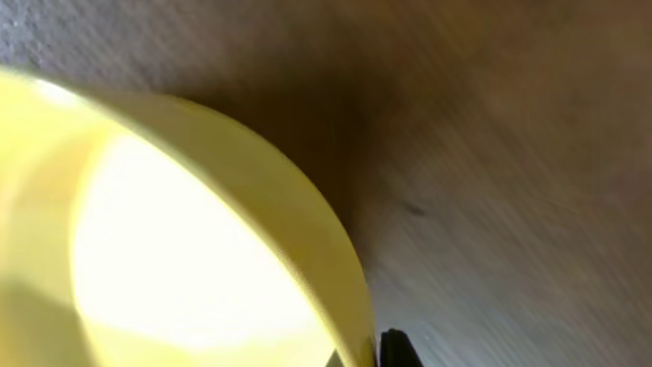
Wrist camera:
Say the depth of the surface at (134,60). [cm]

In camera coordinates, the surface at (134,60) has a depth of 12.4 centimetres.

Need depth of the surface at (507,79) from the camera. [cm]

Looking through the camera, the surface at (507,79) is about 11.2 centimetres away.

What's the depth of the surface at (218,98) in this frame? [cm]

Relative to the camera, the surface at (218,98) sits at a depth of 12.4 centimetres.

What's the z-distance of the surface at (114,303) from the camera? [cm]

The photo places the surface at (114,303) at a depth of 13.9 centimetres.

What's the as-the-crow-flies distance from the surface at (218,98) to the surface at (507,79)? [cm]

The estimated distance from the surface at (507,79) to the surface at (218,98) is 6.7 centimetres.

